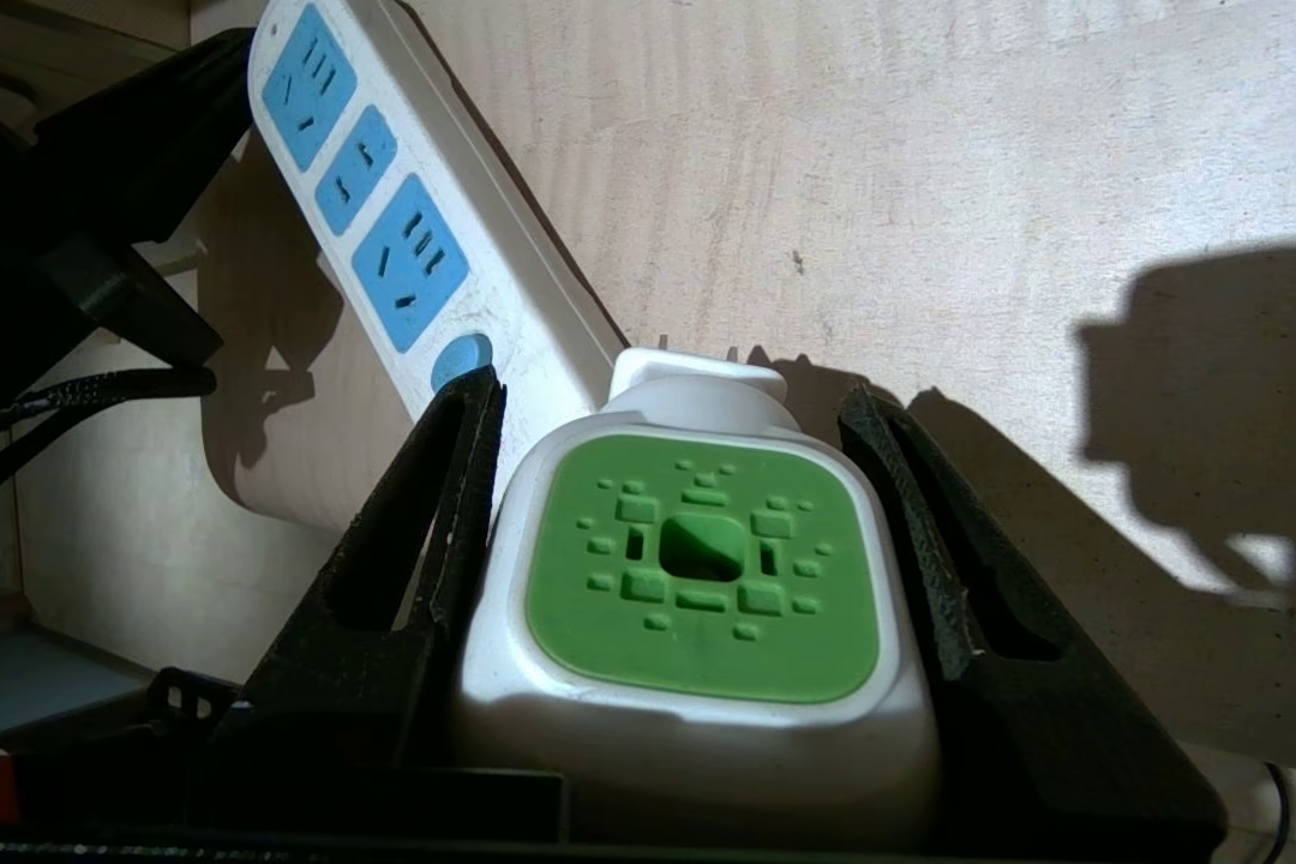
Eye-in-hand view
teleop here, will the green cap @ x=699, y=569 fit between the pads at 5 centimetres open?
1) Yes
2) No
1)
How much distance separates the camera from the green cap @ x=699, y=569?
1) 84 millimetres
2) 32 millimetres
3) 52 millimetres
1)
